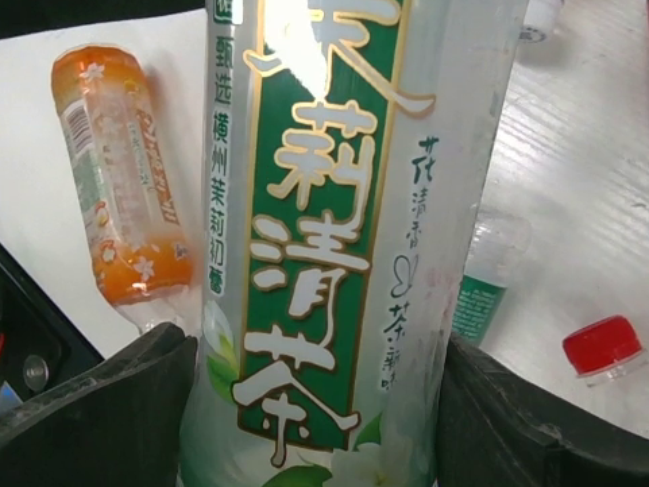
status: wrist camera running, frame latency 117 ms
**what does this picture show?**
a bottle with a green and white label and chinese writing is between two dark gripper fingers, with other bottles lying on a pale surface behind it.

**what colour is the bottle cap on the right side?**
the cap is red.

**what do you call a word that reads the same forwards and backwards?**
a palindrome

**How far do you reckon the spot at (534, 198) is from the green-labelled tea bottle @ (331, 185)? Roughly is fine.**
Close to 10in.

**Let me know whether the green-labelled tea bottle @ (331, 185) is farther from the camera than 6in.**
no

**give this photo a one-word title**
bottles

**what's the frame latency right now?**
117 ms

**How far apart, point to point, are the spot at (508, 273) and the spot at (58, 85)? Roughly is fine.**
13in

